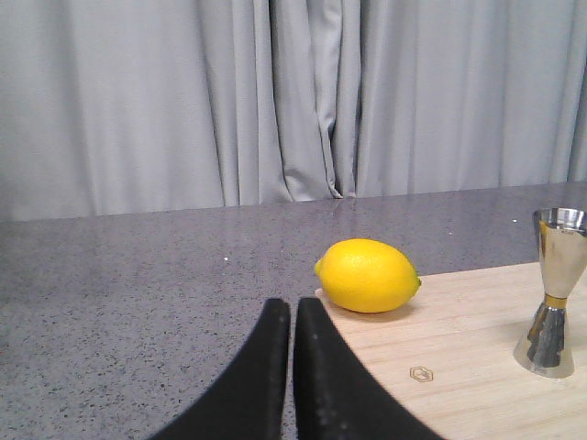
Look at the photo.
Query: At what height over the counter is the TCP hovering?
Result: I'd estimate 172 millimeters.
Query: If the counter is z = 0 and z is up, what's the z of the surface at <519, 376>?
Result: Its height is 15 millimeters.
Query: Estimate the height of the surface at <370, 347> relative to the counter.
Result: Its height is 19 millimeters.
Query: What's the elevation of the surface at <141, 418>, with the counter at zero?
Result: It's 0 millimeters up.
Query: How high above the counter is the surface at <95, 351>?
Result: It's 0 millimeters up.
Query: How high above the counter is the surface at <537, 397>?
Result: Its height is 16 millimeters.
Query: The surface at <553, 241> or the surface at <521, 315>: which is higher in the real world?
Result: The surface at <553, 241> is higher.
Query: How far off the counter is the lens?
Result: The camera is at 239 millimeters.
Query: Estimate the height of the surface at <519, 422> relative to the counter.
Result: It's 16 millimeters up.
